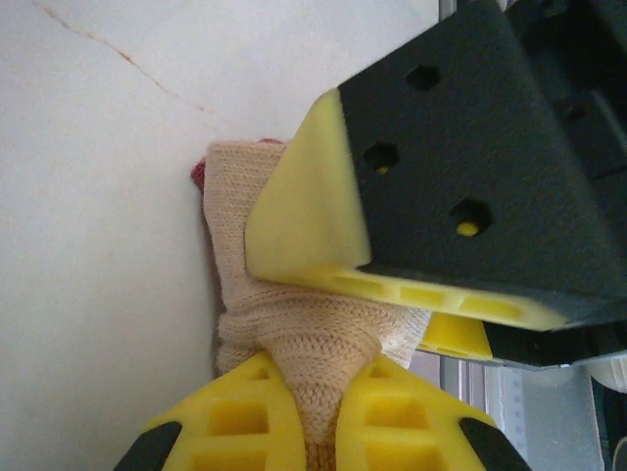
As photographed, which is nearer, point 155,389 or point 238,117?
point 155,389

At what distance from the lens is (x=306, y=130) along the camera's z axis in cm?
7.2

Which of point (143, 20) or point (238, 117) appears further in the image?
point (238, 117)

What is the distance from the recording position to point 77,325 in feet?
0.265

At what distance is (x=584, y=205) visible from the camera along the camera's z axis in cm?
5.1

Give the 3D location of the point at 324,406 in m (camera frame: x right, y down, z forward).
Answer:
(0.002, 0.031, 0.068)

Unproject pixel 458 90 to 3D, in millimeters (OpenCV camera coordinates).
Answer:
(23, -23, 62)

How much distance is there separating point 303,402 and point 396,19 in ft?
0.802

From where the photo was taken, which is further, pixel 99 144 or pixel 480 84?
pixel 99 144

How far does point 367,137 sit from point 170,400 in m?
0.078

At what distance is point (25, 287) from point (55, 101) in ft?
0.133

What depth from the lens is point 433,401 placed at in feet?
0.224

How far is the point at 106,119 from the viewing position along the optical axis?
92 mm

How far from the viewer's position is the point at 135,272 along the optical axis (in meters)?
0.092

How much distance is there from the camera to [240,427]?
0.071 meters

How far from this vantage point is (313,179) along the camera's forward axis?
0.069 m

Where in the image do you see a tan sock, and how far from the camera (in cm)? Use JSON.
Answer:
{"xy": [294, 334], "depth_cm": 7.9}

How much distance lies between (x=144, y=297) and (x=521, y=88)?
89 mm
